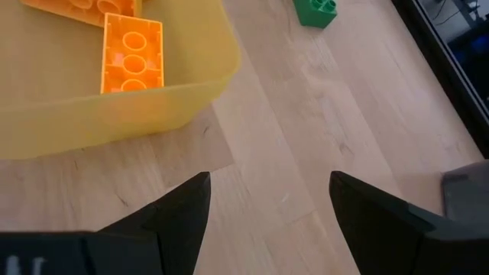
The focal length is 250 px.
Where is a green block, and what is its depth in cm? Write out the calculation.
Pixel: (311, 15)
Opposite edges: (297, 14), (336, 14)
Apparent size = 336 - 297 = 39 px
Real size ≈ 3.7 cm
Depth = focal length × real size / apparent size = 250 × 3.7 / 39 = 23.7 cm
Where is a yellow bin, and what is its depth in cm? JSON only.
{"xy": [59, 118], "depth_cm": 8.6}
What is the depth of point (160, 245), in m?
0.059
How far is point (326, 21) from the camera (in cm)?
24.1
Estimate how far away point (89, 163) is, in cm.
13.2
